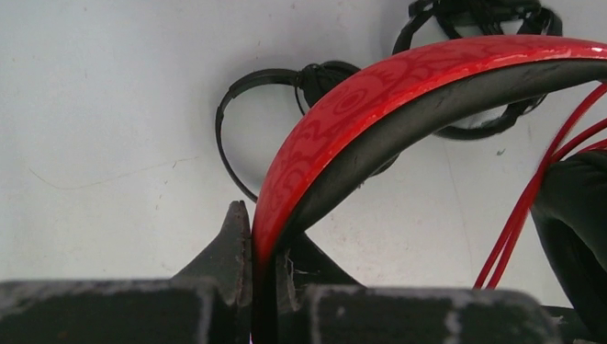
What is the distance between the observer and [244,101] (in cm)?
41.6

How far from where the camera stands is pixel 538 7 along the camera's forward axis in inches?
16.86

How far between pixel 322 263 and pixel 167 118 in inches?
13.71

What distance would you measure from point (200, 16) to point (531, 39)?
0.38 meters

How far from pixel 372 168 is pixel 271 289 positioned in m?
0.04

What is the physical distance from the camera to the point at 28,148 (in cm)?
36.6

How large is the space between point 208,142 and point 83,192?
0.14 meters

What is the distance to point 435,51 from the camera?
3.95 inches

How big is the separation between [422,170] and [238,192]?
0.21 meters

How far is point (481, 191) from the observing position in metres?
0.48

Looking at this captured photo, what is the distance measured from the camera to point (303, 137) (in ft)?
0.34

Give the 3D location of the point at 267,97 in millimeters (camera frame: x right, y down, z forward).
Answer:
(-39, -80, 422)

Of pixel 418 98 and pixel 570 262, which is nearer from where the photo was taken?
pixel 418 98

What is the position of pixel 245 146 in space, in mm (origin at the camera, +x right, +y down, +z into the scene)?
(-62, -27, 415)

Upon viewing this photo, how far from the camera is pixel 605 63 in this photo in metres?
0.10

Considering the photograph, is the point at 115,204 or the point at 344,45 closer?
the point at 115,204

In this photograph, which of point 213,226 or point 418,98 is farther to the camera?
point 213,226

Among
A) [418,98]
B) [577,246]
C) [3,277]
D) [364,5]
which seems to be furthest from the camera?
[364,5]

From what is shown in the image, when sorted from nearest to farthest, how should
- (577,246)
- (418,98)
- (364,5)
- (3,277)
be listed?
1. (418,98)
2. (577,246)
3. (3,277)
4. (364,5)

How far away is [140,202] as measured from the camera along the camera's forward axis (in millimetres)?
390

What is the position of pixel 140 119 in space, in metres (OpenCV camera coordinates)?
(-0.168, -0.054, 0.391)

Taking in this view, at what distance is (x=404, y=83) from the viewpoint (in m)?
0.09

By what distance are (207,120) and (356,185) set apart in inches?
13.03
